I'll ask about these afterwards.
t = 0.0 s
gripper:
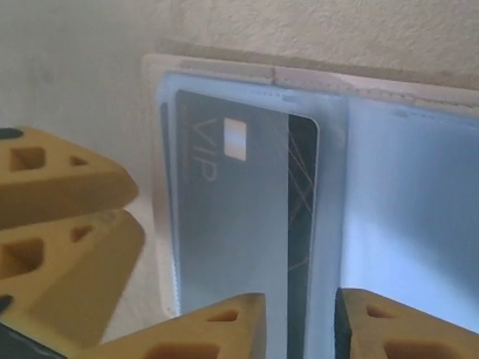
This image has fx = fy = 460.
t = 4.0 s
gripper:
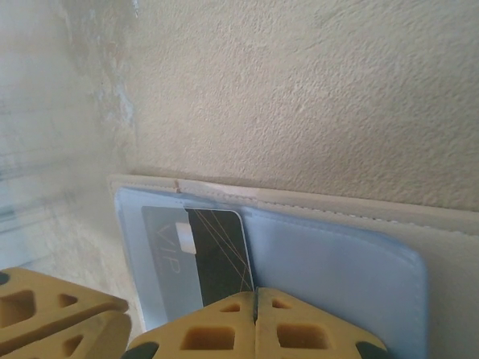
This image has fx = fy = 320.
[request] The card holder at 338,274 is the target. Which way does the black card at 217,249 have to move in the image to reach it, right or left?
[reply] right
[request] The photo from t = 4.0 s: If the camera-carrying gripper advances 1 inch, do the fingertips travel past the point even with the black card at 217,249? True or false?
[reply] true
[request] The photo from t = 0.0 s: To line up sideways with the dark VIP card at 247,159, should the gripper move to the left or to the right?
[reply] left
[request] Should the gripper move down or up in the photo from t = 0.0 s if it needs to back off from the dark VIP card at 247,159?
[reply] down
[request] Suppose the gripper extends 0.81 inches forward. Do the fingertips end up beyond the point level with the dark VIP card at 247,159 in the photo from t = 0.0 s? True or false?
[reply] false
